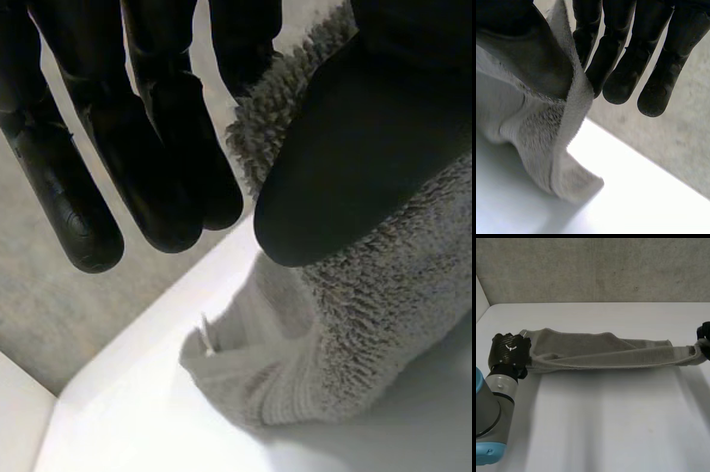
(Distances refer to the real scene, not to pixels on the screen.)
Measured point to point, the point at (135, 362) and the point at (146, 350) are 1.9 centimeters apart.
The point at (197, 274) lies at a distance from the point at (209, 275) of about 4.7 centimeters.
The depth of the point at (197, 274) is 66.4 centimeters.
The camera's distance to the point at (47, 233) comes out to 66.2 centimeters.
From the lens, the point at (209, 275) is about 62.1 centimeters away.
